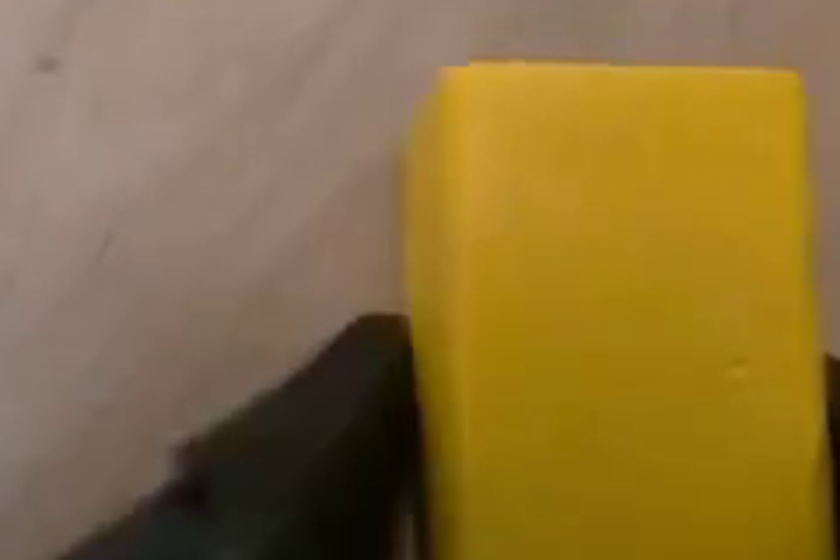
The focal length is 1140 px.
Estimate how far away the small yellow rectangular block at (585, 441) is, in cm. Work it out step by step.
Actual size ≈ 3.0 cm
Edges: (424, 444), (826, 438)
Size in pixels = √((826 − 424)² + (444 − 438)²) = 402 px
Distance from the camera = focal length × actual size / size in pixels = 1140 × 3.0 / 402 = 8.5 cm
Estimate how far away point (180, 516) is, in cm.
7.0
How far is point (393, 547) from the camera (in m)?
0.096
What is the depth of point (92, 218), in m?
0.089
